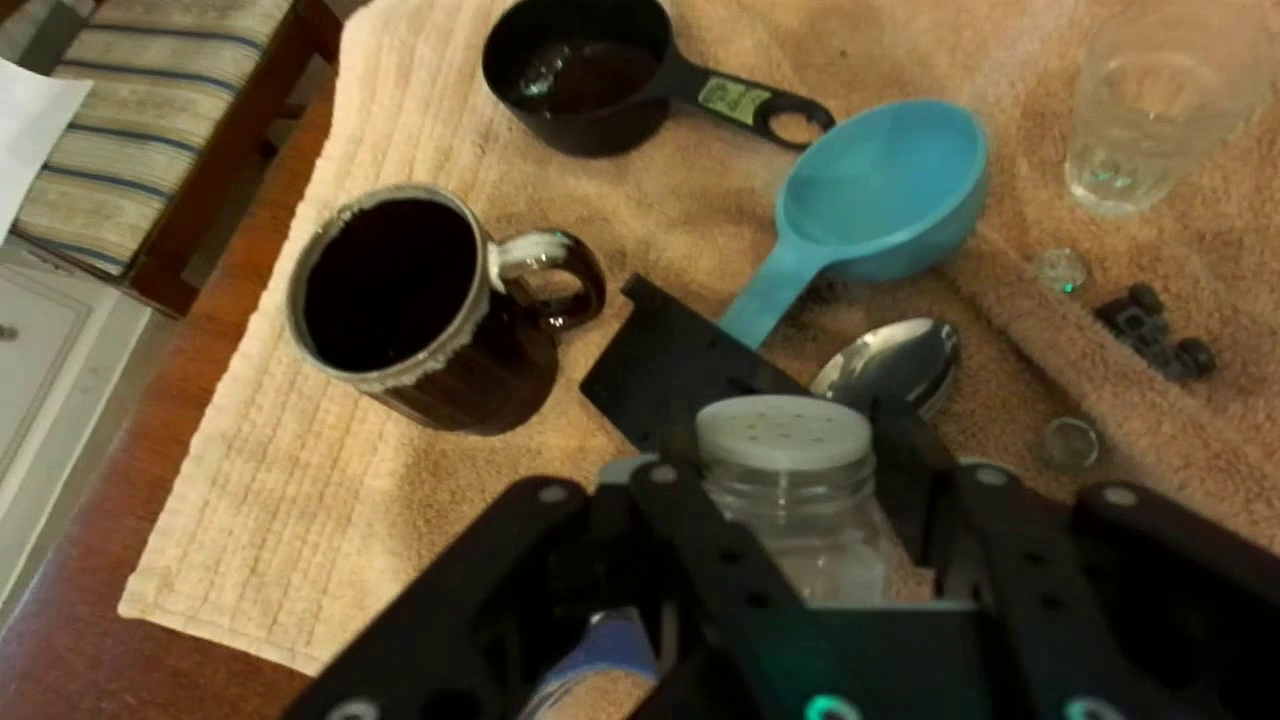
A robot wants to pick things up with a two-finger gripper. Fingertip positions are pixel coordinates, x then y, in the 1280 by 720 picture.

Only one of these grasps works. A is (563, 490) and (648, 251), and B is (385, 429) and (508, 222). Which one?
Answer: B

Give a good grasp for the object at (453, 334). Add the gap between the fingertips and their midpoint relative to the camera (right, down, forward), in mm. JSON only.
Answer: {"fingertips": [[394, 434], [499, 215]], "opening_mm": 90, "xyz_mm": [-71, -16, 267]}

